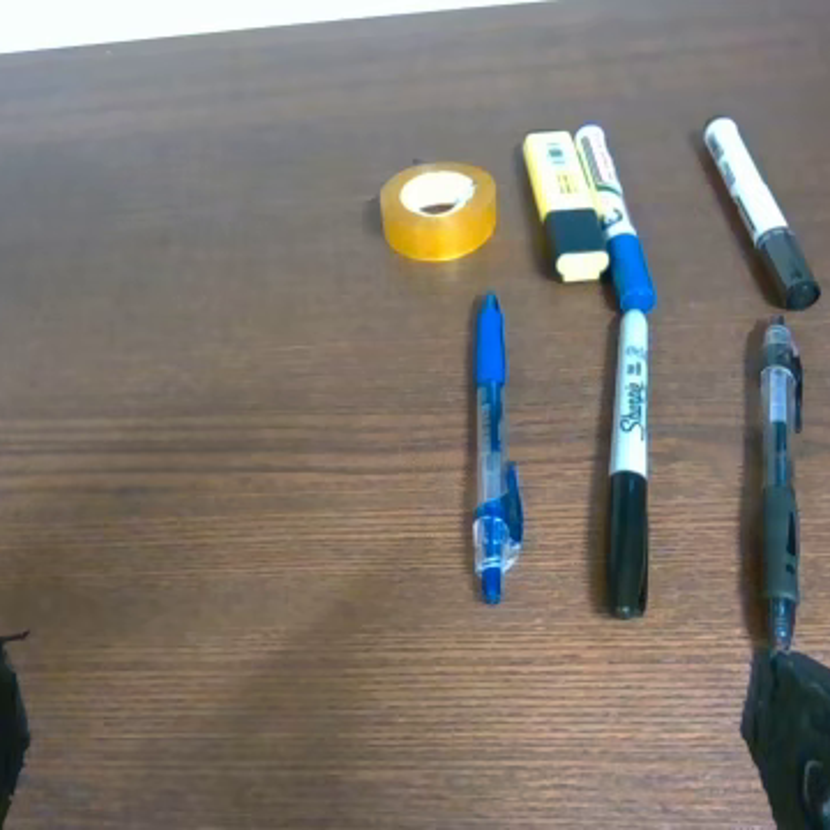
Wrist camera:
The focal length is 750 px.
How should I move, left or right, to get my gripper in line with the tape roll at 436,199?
Looks like right.
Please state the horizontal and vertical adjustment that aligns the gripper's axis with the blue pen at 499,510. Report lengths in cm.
The gripper should go 3.4 cm to the right and 6.0 cm down.
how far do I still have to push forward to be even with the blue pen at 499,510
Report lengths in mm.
139 mm more.
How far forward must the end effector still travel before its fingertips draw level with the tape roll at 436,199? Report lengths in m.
0.293 m in the pointing direction.
